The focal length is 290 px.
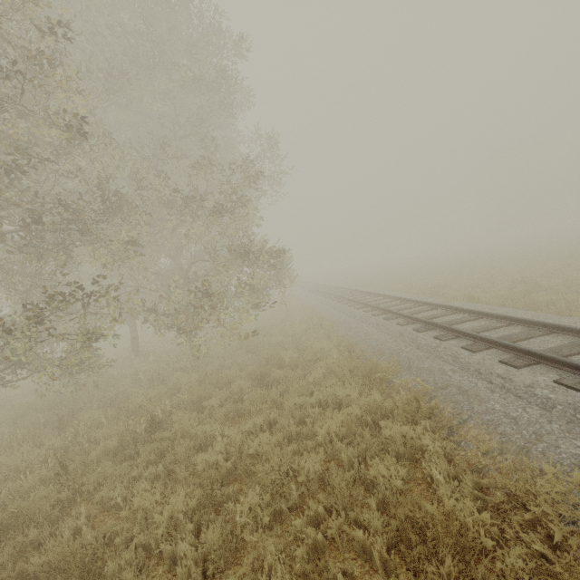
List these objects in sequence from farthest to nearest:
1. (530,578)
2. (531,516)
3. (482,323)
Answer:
(482,323) → (531,516) → (530,578)

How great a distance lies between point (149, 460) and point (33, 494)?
5.95 ft

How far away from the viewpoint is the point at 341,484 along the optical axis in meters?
3.81

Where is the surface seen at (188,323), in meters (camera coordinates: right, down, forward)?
(-3.19, 1.07, 9.16)

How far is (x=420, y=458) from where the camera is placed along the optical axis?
461 cm

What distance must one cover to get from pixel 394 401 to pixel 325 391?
155 centimetres

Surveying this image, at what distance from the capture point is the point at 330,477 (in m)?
4.13

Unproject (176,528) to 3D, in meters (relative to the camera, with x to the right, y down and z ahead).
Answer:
(-1.65, 3.46, 4.20)

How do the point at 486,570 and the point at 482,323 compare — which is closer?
the point at 486,570

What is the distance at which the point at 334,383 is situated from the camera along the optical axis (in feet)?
24.0

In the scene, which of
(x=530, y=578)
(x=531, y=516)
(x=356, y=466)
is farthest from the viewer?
(x=356, y=466)

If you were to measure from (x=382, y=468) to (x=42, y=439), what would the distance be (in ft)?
27.5

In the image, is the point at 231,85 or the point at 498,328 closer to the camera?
the point at 498,328

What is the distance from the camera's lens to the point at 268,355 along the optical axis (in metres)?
10.4

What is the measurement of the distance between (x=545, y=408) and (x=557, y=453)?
3.39 feet

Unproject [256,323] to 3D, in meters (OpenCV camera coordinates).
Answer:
(-1.98, 1.98, 17.36)

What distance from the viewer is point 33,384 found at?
11906 millimetres

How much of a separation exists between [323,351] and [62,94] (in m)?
8.74

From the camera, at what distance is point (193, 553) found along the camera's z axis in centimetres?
334

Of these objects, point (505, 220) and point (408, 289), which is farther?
point (505, 220)

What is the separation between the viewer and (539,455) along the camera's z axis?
356cm
